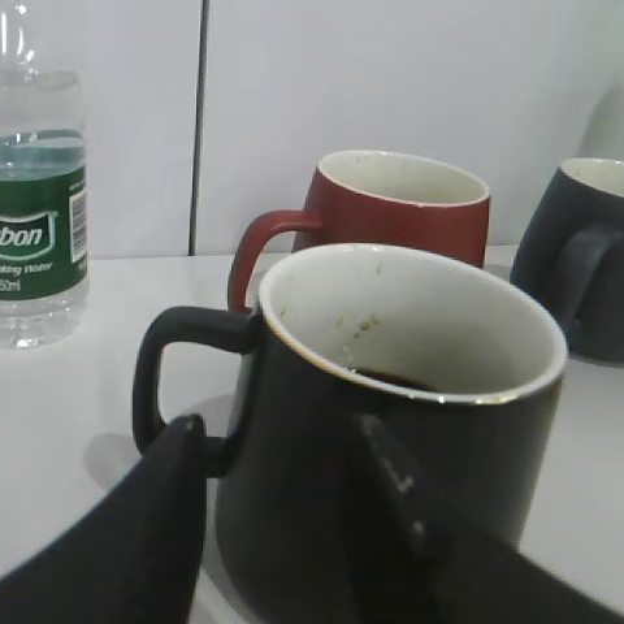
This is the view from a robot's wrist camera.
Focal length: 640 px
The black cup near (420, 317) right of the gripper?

yes

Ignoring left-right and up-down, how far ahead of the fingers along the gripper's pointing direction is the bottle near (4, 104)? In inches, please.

roughly 6.1 in

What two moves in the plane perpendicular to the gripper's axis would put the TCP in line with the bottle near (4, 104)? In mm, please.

left: 101 mm, then up: 50 mm

